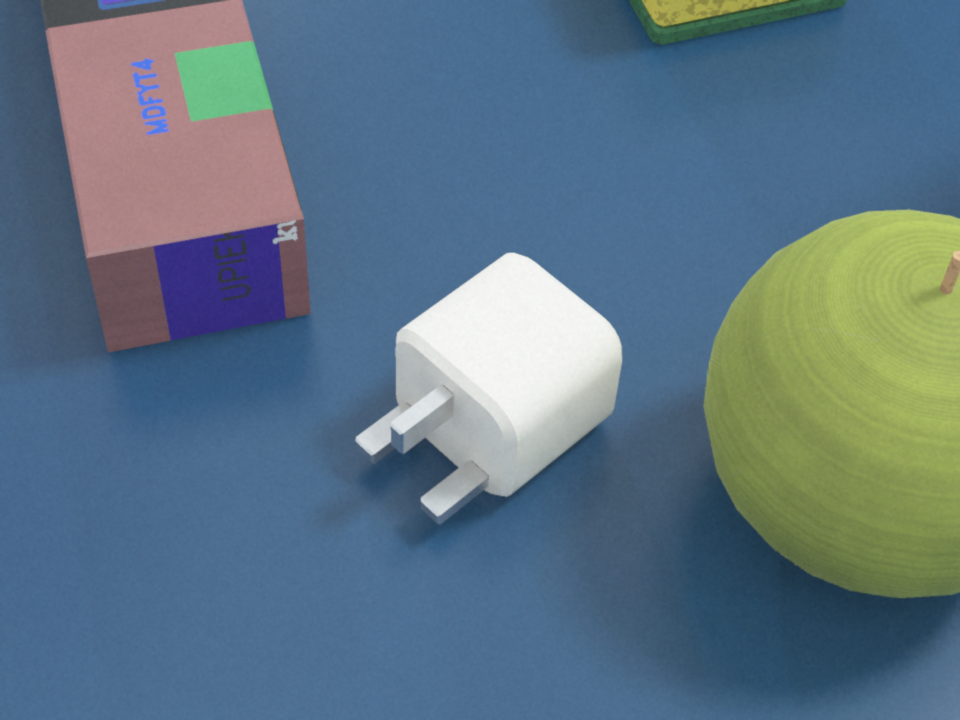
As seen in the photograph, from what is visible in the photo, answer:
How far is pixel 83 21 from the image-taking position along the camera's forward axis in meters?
0.428

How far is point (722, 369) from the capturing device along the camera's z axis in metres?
0.354

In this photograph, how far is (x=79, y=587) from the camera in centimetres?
37.3

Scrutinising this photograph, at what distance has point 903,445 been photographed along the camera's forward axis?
0.324m

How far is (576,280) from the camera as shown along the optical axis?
0.431 m

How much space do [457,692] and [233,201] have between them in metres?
0.124

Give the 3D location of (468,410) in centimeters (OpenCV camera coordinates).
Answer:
(-0.3, 1.1, 37.2)

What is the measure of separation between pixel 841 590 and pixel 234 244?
0.159 meters

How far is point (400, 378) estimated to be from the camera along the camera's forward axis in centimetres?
39.0

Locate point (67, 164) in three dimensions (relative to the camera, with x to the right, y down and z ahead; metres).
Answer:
(-0.109, -0.052, 0.449)

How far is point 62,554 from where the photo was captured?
37.8 centimetres

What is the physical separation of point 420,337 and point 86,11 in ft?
0.437

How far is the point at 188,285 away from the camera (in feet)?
1.311

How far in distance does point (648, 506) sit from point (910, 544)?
7.4cm

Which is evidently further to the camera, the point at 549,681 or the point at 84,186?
the point at 84,186

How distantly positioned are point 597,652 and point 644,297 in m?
0.101

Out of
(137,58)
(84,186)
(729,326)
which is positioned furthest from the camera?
(137,58)

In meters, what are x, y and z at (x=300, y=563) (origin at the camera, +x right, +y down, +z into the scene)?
(-0.040, 0.045, 0.379)

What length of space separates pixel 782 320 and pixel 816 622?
0.247 feet

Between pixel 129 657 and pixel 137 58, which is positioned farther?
pixel 137 58

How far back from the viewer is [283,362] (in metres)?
0.412

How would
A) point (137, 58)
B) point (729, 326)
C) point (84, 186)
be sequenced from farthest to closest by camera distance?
1. point (137, 58)
2. point (84, 186)
3. point (729, 326)
